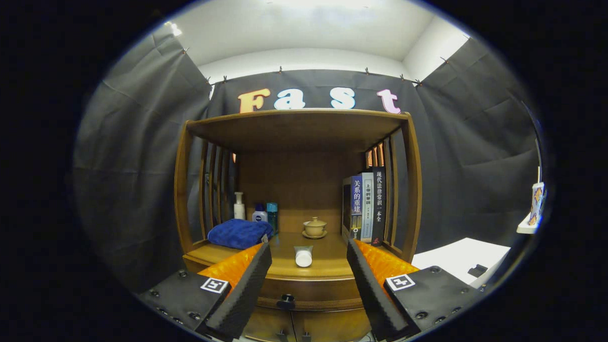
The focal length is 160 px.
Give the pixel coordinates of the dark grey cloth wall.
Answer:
(135, 182)

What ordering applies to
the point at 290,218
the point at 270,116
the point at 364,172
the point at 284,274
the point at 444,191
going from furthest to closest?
1. the point at 444,191
2. the point at 290,218
3. the point at 364,172
4. the point at 270,116
5. the point at 284,274

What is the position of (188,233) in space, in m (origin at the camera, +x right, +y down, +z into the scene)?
(-0.302, 0.180, 0.316)

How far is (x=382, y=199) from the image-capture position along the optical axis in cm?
42.1

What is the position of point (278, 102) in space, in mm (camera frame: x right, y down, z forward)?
(-166, -507, 963)

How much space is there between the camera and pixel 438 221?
757 millimetres

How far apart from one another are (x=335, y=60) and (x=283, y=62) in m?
0.452

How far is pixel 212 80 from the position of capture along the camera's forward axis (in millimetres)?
1174

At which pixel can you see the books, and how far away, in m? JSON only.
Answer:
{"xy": [368, 207], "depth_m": 0.417}

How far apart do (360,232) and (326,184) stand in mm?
282

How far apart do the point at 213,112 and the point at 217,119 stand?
90.9 cm

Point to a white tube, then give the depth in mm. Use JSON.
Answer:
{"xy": [303, 255], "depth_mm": 313}

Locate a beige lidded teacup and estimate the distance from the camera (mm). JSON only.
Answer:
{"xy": [315, 227], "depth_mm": 526}

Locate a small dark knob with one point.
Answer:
(286, 300)

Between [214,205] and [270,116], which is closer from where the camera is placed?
[270,116]

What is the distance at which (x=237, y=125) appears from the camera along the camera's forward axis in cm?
38.0

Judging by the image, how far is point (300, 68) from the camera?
111.2cm

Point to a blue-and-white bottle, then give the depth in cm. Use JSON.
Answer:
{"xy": [259, 214], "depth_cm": 58.6}

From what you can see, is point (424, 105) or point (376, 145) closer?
point (376, 145)

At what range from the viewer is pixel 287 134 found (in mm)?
465

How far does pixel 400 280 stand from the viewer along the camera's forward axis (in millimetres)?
57

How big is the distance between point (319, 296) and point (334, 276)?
2.65 inches

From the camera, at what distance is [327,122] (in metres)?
0.381
